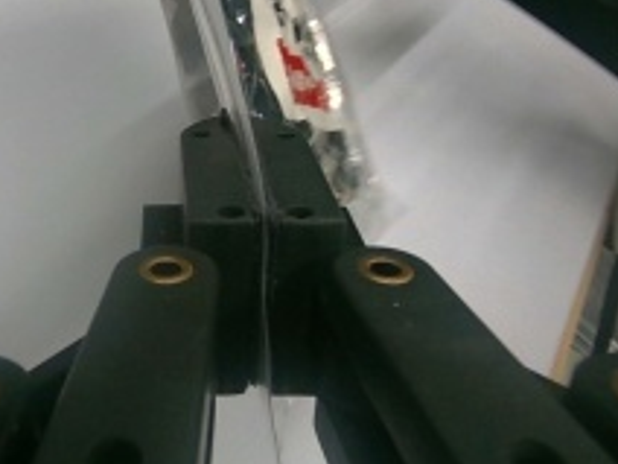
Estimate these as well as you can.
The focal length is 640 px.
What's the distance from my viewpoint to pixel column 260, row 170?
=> 10.3 cm
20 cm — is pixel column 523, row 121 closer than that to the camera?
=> no
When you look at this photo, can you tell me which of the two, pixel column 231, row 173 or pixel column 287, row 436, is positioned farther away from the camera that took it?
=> pixel column 287, row 436
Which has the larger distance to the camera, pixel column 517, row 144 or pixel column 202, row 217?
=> pixel column 517, row 144
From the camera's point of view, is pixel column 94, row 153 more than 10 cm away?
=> yes
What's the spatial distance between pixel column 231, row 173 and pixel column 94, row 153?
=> 17.6 cm
